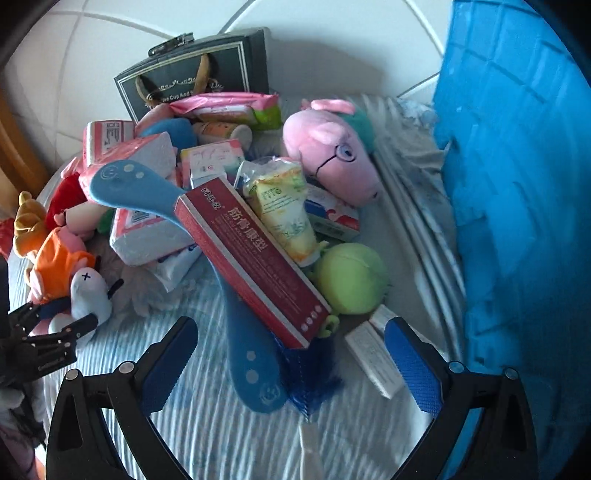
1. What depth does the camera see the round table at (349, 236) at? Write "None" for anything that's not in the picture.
None
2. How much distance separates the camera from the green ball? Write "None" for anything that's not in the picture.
about 17.5 cm
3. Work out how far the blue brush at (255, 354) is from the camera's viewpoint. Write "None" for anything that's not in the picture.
about 15.7 cm
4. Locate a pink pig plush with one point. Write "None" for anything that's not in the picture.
(332, 155)
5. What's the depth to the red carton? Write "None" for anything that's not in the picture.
about 15.8 cm
